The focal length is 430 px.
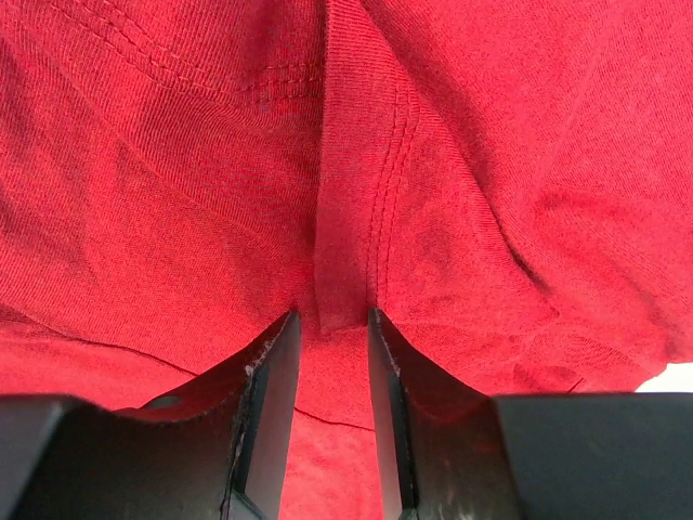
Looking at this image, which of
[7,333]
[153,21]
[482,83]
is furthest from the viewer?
[7,333]

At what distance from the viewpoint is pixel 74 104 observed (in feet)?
0.340

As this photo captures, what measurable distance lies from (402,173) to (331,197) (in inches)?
0.82

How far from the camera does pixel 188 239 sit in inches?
5.08

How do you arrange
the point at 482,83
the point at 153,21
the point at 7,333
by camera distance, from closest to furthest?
the point at 153,21
the point at 482,83
the point at 7,333

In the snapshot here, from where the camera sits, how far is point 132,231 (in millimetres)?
124

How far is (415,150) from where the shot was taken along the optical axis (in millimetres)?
117

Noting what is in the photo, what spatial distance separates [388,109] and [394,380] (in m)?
0.066

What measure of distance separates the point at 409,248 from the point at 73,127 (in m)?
0.099

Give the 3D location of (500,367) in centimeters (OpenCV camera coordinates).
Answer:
(6.5, 4.4, 18.1)

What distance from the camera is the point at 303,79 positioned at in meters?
0.104

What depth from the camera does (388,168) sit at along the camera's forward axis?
11.8 cm

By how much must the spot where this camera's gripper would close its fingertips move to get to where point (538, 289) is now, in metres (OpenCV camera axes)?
(0.074, -0.010, 0.005)

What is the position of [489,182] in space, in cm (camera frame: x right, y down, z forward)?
(4.1, -2.3, 12.4)

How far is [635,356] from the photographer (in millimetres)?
183

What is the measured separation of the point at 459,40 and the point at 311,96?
0.129ft

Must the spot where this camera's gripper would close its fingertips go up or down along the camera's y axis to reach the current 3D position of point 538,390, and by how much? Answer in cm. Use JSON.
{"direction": "down", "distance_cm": 3.9}

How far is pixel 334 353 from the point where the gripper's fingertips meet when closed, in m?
0.021

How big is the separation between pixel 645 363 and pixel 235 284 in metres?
0.176

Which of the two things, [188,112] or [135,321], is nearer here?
[188,112]

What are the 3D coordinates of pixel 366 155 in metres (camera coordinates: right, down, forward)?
(0.005, -0.029, 0.114)

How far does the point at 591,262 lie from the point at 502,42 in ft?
0.281

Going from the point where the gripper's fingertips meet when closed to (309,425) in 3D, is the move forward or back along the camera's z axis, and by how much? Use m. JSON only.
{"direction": "forward", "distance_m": 0.036}

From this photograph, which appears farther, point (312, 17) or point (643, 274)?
point (643, 274)

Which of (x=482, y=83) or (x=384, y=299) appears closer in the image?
(x=482, y=83)

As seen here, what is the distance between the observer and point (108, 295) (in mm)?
134

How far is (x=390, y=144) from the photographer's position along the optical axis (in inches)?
4.47
